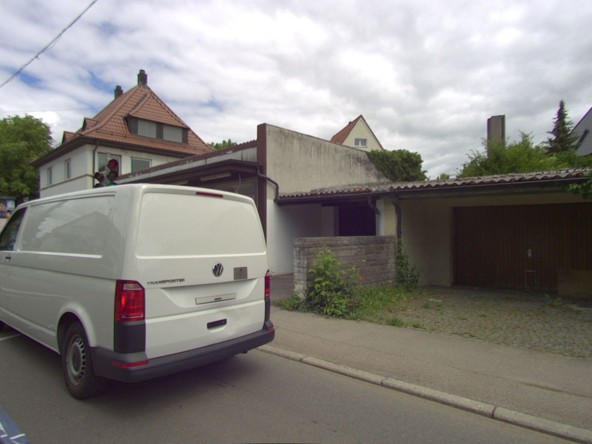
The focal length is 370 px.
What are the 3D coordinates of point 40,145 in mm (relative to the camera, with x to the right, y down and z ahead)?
(-26000, -7539, 36359)

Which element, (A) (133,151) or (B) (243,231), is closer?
(B) (243,231)

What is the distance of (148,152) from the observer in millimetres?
23735

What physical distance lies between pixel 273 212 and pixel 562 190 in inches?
243

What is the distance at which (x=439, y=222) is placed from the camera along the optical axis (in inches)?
399

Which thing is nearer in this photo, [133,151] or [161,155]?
[133,151]

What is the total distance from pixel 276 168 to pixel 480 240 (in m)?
5.94

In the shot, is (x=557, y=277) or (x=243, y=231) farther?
(x=557, y=277)

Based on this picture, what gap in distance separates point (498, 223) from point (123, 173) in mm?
21151

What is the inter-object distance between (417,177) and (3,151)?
36.3m

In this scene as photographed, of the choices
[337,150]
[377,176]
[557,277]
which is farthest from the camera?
[377,176]

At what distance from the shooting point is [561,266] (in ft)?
28.6

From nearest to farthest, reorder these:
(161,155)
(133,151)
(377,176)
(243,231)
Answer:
(243,231), (377,176), (133,151), (161,155)

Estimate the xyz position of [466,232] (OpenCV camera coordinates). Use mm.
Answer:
(4519, 275, 10054)

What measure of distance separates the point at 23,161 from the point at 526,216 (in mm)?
41338

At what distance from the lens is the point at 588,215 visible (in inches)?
334

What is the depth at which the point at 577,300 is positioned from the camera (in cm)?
850

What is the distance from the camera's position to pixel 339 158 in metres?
13.7

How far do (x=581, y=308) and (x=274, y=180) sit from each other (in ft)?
26.1

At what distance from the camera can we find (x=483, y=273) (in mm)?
9773

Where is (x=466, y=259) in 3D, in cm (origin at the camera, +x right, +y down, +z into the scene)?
(452, 98, 1004)

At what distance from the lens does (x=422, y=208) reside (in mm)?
9963

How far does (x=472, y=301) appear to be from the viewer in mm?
9120
